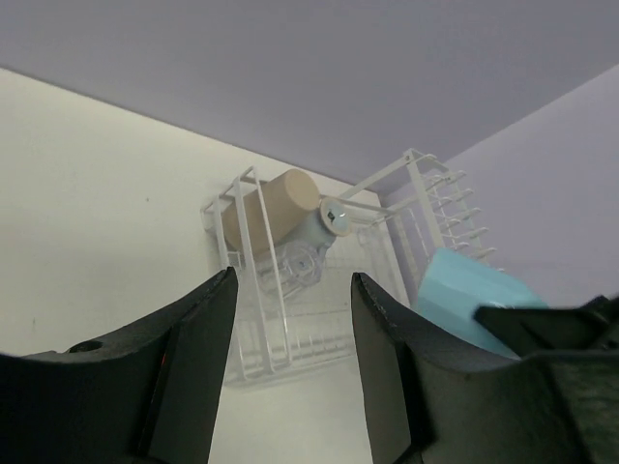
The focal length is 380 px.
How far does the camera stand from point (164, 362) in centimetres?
7.9

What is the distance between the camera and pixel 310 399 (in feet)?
1.901

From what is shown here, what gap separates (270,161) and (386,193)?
0.397 m

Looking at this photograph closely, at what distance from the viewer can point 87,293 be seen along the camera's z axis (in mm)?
422

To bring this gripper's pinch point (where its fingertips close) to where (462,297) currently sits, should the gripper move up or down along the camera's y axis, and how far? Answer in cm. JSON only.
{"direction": "down", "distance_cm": 3.8}

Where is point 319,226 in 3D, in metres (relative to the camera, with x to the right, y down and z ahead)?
(0.017, -0.011, 0.556)

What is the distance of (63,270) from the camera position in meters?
0.414

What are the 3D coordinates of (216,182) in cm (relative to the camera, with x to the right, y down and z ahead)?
(-15.1, -8.6, 62.0)

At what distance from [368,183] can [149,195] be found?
343 millimetres

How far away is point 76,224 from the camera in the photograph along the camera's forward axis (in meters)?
0.443

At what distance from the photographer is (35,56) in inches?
17.73

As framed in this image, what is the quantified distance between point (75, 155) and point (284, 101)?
1.014 ft

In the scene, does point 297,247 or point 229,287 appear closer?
point 229,287

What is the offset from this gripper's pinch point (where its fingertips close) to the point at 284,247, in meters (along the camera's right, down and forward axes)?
(-0.024, -0.001, 0.334)

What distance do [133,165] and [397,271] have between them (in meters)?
0.620

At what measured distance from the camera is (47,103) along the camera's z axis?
47.5 centimetres

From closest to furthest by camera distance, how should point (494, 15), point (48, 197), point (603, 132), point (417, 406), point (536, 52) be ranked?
1. point (417, 406)
2. point (48, 197)
3. point (494, 15)
4. point (536, 52)
5. point (603, 132)

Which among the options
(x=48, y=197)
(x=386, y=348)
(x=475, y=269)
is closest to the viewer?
(x=386, y=348)

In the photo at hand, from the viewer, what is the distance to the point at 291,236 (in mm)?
574

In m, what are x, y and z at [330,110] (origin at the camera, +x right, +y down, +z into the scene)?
(0.038, -0.212, 0.648)

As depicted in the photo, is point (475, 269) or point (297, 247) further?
point (297, 247)

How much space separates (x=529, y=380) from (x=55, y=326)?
46.1 cm

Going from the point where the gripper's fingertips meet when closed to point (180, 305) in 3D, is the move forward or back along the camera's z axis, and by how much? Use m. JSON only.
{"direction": "back", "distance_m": 0.045}

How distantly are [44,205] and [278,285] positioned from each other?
0.924 ft

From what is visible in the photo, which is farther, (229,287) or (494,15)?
(494,15)

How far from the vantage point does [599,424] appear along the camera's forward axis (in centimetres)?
3.0

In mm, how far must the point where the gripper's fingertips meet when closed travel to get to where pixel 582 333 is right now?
263
